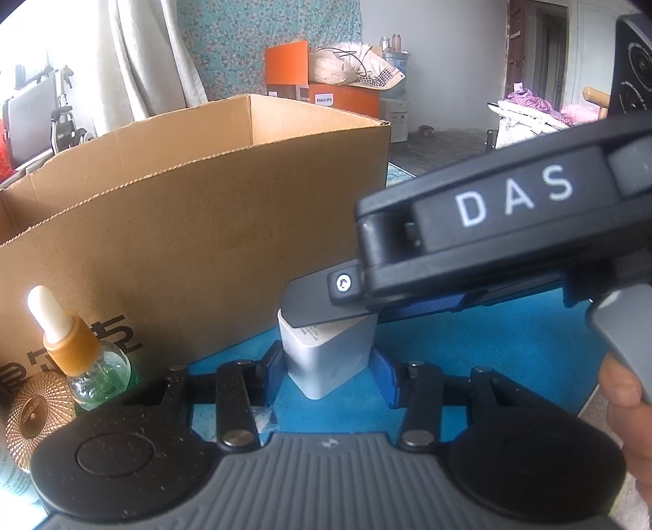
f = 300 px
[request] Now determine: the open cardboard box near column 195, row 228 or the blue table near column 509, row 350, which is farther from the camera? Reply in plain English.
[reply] The blue table is the farther one.
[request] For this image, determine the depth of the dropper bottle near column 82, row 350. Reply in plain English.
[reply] Somewhere near 0.084 meters.
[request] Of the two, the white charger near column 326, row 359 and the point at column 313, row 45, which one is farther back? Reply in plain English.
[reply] The point at column 313, row 45.
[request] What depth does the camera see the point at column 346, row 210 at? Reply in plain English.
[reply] The point at column 346, row 210 sits about 0.176 meters away.
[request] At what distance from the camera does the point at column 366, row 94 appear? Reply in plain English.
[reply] Depth: 1.314 meters.
